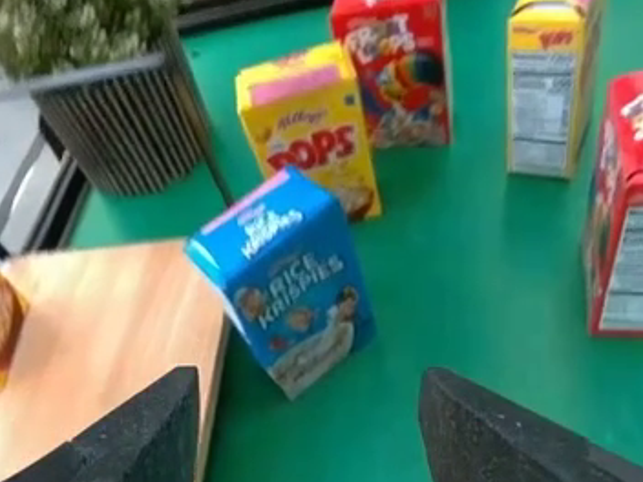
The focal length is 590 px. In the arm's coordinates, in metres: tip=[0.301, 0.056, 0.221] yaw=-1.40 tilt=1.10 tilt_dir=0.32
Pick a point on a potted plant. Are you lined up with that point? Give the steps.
Potted plant: pixel (72, 24)
Spot straight below the gripper: below the image
Gap right in the image ≈ -0.158 m
Gap up in the image ≈ 0.350 m
Image right, in the arm's axes = (cos(yaw), sin(yaw)) = (cos(-1.40), sin(-1.40)) = (0.170, -0.985)
Image up, in the arm's axes = (-sin(yaw), cos(yaw)) = (0.985, 0.170)
Move = gap right * image right + gap up * image up = -0.158 * (0.170, -0.985) + 0.350 * (0.985, 0.170) = (0.318, 0.215) m
New position = tip + move = (0.301, 0.056) + (0.318, 0.215) = (0.619, 0.271) m
Distance to move = sqrt(0.318^2 + 0.215^2) = 0.384 m
Lined up (within 0.02 m)? 0.384 >= 0.02, so no
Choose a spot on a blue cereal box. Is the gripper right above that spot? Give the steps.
Blue cereal box: pixel (274, 254)
Spot straight below the gripper: below the image
Gap right in the image ≈ -0.032 m
Gap up in the image ≈ 0.142 m
Image right, in the arm's axes = (cos(yaw), sin(yaw)) = (cos(-1.40), sin(-1.40)) = (0.170, -0.985)
Image up, in the arm's axes = (-sin(yaw), cos(yaw)) = (0.985, 0.170)
Move = gap right * image right + gap up * image up = -0.032 * (0.170, -0.985) + 0.142 * (0.985, 0.170) = (0.134, 0.056) m
New position = tip + move = (0.301, 0.056) + (0.134, 0.056) = (0.435, 0.112) m
Distance to move = sqrt(0.134^2 + 0.056^2) = 0.145 m
Lined up (within 0.02 m)? 0.145 >= 0.02, so no
